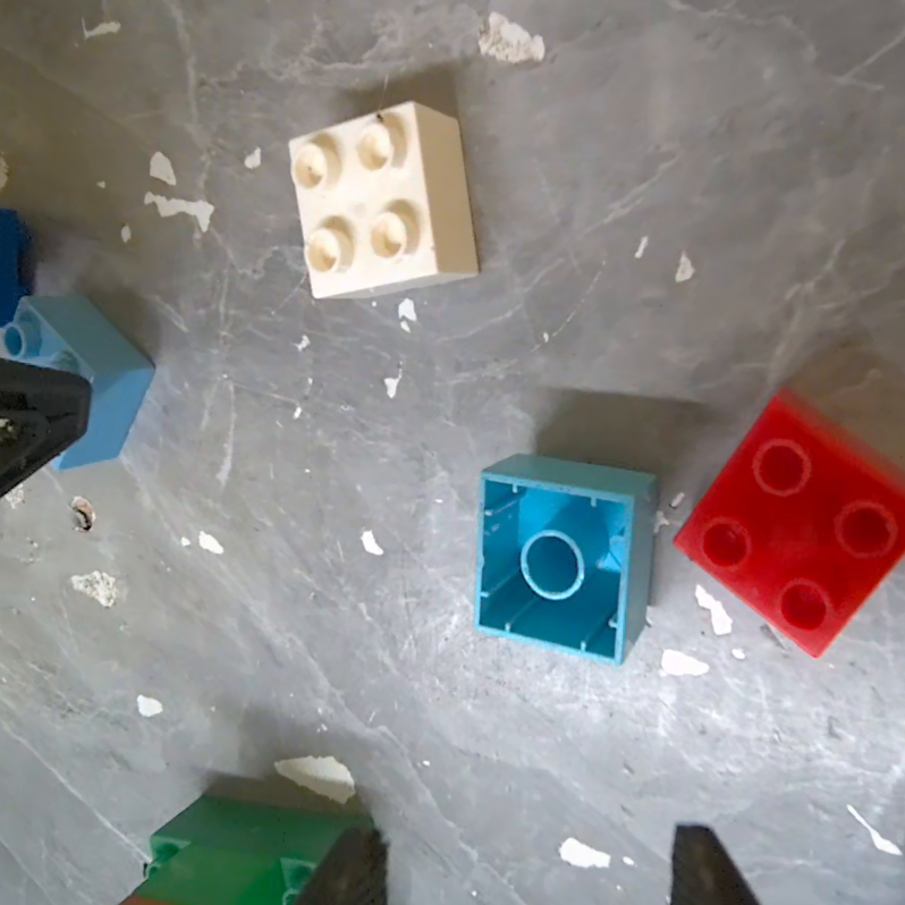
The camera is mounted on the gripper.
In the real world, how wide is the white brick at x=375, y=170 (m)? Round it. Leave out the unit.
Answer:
0.04
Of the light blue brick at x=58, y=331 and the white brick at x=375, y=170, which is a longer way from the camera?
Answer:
light blue brick
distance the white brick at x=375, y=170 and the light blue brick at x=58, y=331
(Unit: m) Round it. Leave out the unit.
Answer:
0.11
